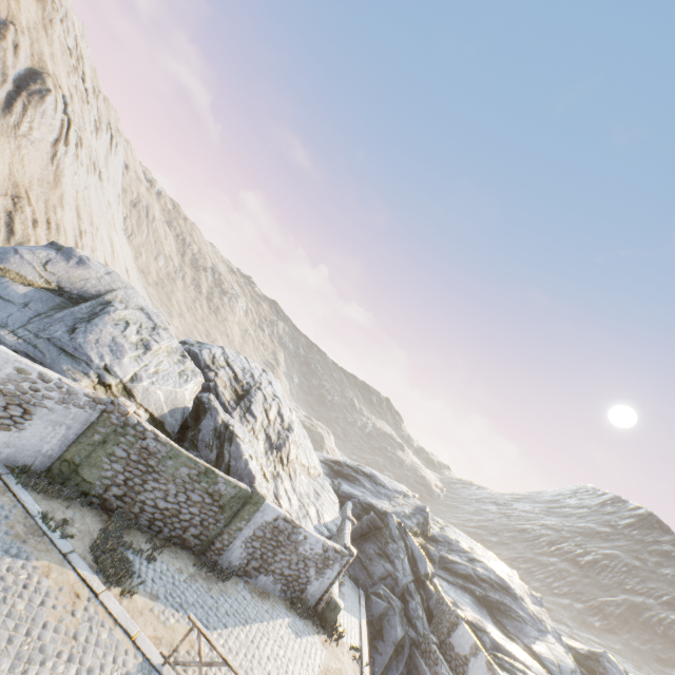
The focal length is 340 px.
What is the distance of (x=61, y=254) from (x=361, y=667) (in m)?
22.3

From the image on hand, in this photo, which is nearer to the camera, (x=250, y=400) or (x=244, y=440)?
(x=244, y=440)

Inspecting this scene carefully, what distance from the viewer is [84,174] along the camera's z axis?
116 ft

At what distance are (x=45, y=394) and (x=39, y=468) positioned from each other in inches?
101

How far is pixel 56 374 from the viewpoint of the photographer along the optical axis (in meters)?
10.5

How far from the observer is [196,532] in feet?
42.9

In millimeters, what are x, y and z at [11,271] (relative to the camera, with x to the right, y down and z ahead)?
(-12241, -2472, 12656)

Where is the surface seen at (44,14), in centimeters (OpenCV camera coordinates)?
(-2889, -3191, 3331)

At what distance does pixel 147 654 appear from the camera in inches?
332

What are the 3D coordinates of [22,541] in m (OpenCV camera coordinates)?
(-8.09, 5.24, 8.67)

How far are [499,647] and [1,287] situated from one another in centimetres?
3512

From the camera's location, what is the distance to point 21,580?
310 inches

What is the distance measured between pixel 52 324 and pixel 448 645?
1060 inches

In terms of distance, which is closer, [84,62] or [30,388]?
[30,388]

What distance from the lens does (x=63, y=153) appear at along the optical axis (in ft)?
101

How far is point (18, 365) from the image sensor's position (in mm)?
9812

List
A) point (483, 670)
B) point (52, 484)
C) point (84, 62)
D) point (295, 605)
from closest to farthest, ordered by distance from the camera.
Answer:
1. point (52, 484)
2. point (295, 605)
3. point (483, 670)
4. point (84, 62)

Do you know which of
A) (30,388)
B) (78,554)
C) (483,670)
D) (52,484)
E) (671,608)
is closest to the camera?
(78,554)

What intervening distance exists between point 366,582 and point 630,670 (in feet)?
230

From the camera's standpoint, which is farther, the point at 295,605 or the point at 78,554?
the point at 295,605

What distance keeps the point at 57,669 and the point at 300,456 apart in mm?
21101

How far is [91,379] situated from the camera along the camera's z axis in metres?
11.8

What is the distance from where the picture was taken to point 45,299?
1311 centimetres
